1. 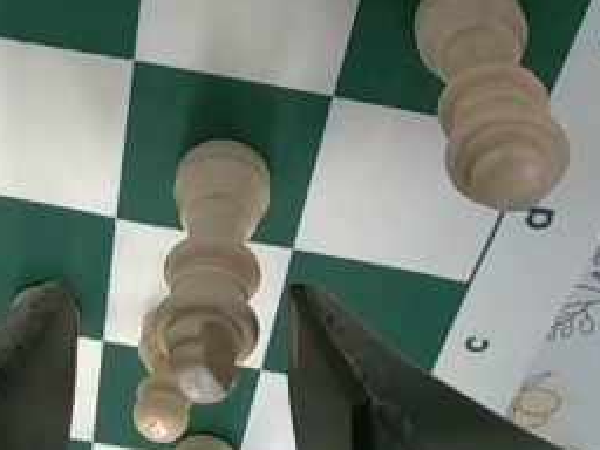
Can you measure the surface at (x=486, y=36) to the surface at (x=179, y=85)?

5.6 cm

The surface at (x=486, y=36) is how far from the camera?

14.7 cm

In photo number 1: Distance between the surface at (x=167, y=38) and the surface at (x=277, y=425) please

10.7 cm

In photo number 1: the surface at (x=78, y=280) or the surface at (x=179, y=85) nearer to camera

the surface at (x=179, y=85)

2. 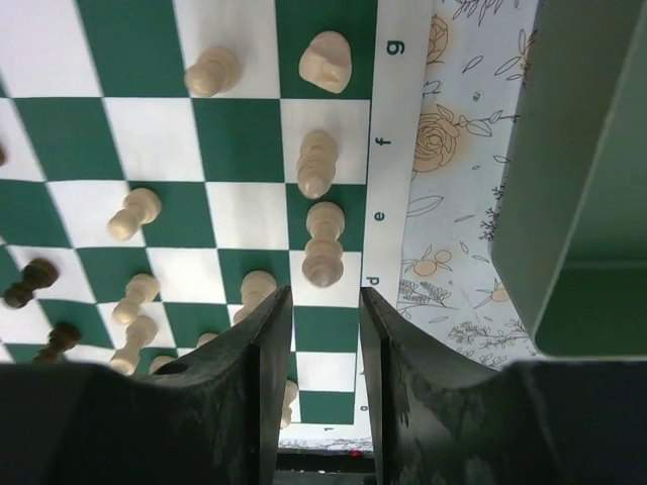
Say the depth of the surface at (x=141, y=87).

16.1 cm

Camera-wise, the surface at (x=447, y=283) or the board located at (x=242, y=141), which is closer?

the board located at (x=242, y=141)

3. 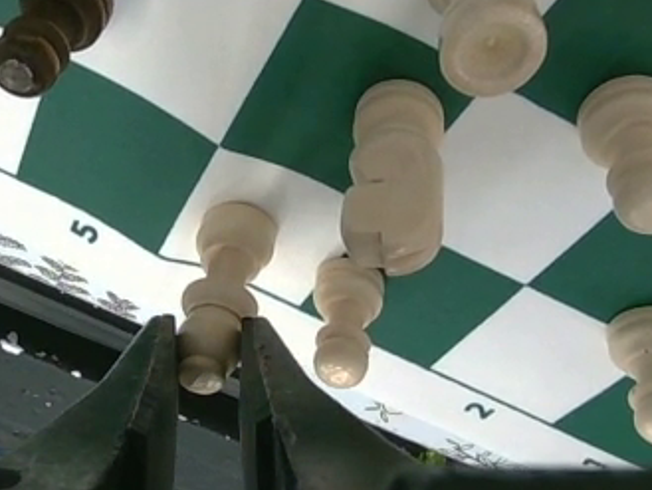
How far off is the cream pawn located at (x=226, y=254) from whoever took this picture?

15.9 cm

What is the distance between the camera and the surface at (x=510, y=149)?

15.2 cm

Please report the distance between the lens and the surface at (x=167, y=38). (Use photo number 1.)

16.4 cm

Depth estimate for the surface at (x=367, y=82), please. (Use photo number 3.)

14.4 cm

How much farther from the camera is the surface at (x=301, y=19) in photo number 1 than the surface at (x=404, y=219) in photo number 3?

3.6 cm

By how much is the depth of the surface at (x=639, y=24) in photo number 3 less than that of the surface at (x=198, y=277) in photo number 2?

8.1 cm

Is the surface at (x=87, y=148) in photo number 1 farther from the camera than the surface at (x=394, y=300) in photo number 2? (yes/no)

no

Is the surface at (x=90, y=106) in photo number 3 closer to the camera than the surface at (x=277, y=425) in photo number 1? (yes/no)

yes

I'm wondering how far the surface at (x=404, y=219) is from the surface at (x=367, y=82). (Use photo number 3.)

3.2 cm

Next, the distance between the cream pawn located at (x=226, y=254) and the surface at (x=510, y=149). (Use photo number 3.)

5.9 cm

